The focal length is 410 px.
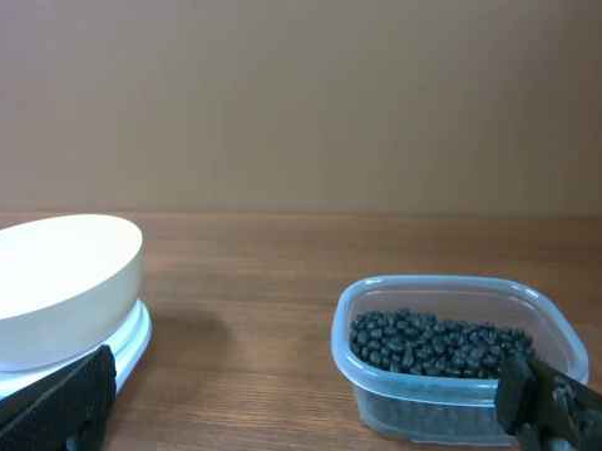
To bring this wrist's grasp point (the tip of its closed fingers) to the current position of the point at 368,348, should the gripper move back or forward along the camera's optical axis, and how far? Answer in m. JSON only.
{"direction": "forward", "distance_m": 0.186}

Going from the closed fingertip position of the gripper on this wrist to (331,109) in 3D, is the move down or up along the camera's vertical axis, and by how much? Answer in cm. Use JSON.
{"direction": "up", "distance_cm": 19.8}

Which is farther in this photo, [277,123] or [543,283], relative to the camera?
[277,123]

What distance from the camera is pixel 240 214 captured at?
0.65 meters

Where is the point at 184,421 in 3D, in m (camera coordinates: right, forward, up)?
(-0.086, 0.305, -0.147)

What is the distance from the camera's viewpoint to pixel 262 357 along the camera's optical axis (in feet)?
1.18

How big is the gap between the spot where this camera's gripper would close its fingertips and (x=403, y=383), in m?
0.16

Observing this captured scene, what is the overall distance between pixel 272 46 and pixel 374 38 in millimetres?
135

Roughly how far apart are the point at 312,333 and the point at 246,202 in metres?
0.32

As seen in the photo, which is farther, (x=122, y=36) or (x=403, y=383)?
(x=122, y=36)

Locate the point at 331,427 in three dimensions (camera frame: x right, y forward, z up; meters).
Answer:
(0.023, 0.293, -0.147)

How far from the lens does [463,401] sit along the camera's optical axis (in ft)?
0.75

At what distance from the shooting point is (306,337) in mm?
381

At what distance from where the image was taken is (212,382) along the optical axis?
337 mm

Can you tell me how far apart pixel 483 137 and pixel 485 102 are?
48mm

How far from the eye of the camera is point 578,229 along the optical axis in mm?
545

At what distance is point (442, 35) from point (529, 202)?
10.77 inches

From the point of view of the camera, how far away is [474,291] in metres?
0.32

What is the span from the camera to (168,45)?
0.56 m

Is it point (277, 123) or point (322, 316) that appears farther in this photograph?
point (277, 123)

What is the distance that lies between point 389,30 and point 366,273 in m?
0.31

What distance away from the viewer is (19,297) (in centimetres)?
37.6

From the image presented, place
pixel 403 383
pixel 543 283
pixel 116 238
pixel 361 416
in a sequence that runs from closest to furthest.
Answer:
pixel 403 383
pixel 361 416
pixel 116 238
pixel 543 283

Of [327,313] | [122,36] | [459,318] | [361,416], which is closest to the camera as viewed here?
[361,416]

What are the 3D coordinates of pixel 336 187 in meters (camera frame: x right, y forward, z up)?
(0.056, 0.621, 0.058)

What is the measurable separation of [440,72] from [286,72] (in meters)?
0.21

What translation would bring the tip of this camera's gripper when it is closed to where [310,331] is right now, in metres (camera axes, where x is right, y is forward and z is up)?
(0.007, 0.294, -0.066)
